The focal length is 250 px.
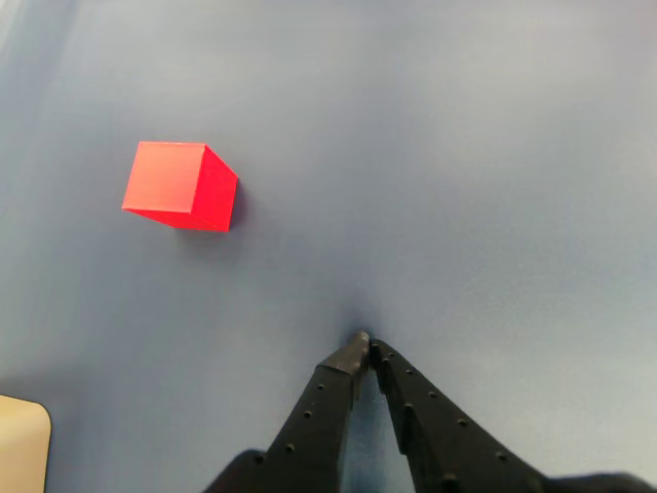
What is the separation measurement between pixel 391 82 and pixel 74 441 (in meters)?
0.308

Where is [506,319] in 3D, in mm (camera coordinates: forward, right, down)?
(137, 100, 40)

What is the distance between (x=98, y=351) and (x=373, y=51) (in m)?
0.273

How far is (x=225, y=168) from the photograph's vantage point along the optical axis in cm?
15.7

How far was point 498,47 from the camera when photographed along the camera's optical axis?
166mm

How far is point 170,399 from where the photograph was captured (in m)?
0.151

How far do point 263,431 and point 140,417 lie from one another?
0.077m

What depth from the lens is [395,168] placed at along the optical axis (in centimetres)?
15.9

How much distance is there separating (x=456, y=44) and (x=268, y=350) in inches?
9.25

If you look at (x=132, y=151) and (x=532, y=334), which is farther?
(x=132, y=151)

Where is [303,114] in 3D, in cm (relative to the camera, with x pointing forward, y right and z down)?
(17.5, -1.2, -9.1)

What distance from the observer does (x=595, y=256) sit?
137mm

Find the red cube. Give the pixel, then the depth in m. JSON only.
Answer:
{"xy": [181, 187], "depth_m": 0.134}

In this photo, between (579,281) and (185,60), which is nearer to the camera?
(579,281)

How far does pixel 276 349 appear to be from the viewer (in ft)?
0.487

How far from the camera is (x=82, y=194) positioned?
0.608 feet

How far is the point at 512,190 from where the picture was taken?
14.9 centimetres
